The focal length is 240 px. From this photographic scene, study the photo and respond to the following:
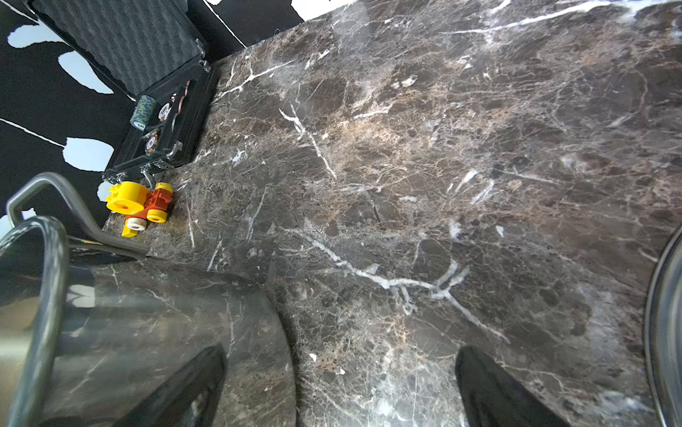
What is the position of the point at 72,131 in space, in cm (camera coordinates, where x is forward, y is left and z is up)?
(52.3, 58.2, 17.9)

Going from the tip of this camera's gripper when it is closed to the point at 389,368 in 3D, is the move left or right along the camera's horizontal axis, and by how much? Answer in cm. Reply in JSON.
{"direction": "right", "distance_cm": 3.9}

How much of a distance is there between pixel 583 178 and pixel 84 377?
30.8cm

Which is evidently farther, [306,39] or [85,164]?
[85,164]

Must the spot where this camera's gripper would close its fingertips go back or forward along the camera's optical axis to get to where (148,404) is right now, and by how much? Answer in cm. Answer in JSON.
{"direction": "back", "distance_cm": 3.0}

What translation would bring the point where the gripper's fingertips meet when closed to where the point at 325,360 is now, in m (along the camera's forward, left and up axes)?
(0.113, 0.012, -0.064)

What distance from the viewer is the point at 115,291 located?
0.136 meters

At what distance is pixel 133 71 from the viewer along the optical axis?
545 millimetres

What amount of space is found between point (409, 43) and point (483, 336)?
291mm

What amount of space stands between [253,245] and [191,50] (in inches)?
16.89

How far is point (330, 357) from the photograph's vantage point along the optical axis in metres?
0.207

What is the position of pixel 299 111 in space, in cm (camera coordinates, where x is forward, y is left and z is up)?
(33.6, 5.4, 14.1)

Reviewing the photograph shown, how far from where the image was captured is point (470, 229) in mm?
188

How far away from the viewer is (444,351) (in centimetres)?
17.0

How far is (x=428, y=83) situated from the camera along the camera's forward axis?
250 mm

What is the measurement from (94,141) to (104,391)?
676 millimetres

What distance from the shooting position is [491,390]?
0.073m

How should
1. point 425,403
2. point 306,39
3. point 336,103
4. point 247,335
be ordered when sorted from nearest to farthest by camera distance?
1. point 425,403
2. point 247,335
3. point 336,103
4. point 306,39

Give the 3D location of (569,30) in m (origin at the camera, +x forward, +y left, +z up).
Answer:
(0.201, -0.195, 0.149)

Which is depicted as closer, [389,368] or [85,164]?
[389,368]

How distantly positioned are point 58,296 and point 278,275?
0.164m

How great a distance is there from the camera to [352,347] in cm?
20.1

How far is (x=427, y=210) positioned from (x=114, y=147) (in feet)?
2.444

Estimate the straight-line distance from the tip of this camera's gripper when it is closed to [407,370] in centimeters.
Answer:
11.1

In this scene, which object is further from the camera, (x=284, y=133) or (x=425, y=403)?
(x=284, y=133)

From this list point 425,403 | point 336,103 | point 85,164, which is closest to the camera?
point 425,403

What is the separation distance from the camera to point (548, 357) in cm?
14.5
